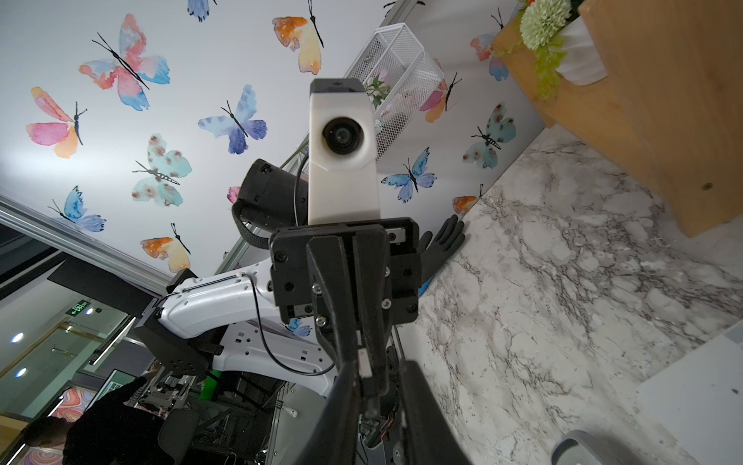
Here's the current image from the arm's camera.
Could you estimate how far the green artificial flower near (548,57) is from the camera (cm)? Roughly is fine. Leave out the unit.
38

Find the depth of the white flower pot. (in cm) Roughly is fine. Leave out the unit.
40

